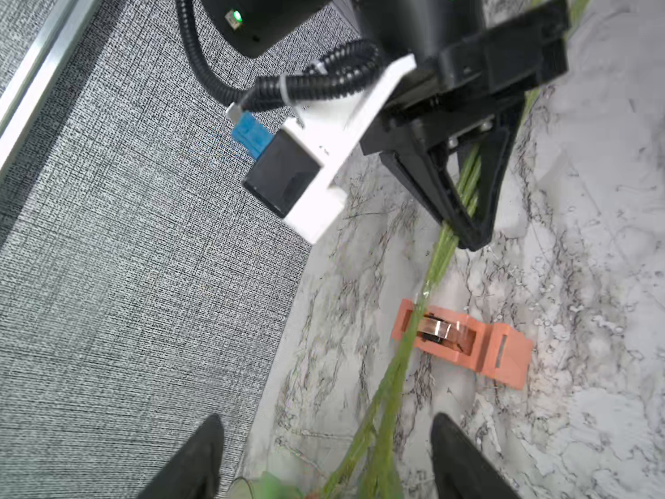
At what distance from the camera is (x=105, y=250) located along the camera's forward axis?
46.2cm

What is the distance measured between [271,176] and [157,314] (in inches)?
18.81

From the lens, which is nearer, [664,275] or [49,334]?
[664,275]

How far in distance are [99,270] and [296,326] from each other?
1.079 ft

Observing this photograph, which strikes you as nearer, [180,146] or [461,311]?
[461,311]

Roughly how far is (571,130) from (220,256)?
1.757 ft

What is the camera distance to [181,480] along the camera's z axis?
0.07 meters

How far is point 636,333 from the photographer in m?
0.23

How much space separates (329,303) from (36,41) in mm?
507

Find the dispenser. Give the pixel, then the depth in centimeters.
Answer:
(466, 343), 26.5 centimeters

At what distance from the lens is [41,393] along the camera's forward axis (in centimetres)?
41.5

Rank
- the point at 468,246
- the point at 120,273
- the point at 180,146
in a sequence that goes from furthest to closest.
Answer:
the point at 180,146
the point at 120,273
the point at 468,246

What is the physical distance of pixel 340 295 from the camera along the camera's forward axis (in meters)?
0.48

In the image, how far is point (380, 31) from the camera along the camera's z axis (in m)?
0.15

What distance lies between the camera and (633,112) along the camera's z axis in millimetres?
294

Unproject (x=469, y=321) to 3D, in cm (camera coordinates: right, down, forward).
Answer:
(12.3, 6.2, 27.6)

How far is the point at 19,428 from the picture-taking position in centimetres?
39.9

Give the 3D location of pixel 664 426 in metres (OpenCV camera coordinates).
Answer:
(0.223, 0.112, 0.209)

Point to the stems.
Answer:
[391,380]
